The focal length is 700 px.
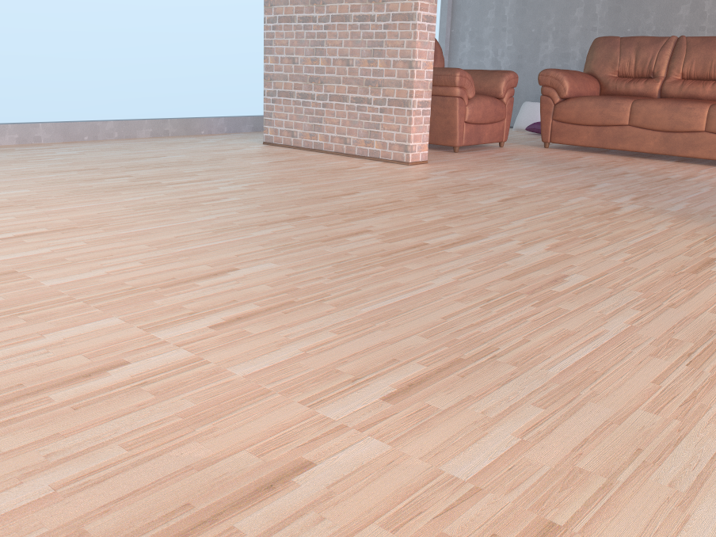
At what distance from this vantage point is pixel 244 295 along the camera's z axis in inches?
73.7

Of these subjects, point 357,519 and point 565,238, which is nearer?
point 357,519

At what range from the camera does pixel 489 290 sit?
1996 millimetres

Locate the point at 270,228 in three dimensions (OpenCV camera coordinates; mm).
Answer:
(-329, -151, 2641)

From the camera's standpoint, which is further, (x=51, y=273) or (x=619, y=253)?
(x=619, y=253)

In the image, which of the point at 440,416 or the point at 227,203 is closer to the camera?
the point at 440,416

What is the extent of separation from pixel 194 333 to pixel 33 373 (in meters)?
0.35

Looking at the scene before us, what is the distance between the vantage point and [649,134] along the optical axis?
5.35 metres

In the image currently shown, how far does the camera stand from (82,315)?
5.51 ft

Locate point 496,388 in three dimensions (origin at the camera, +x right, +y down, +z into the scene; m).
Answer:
(0.27, 0.23, 1.38)

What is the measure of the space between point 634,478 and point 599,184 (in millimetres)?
3197

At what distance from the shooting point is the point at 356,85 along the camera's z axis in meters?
4.70

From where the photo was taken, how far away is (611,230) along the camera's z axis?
9.33ft

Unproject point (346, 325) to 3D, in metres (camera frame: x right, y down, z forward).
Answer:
(-0.03, 0.14, 1.68)

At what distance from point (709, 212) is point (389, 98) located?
208cm

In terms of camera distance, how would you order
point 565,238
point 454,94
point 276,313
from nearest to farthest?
point 276,313
point 565,238
point 454,94

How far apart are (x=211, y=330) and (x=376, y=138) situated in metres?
3.25

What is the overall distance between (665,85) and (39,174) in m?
4.82

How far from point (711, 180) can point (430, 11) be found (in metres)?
2.06

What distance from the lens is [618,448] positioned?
3.85ft

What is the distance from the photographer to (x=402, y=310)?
180 centimetres

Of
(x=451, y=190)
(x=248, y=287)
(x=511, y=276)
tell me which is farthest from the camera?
(x=451, y=190)

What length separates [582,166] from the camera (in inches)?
190
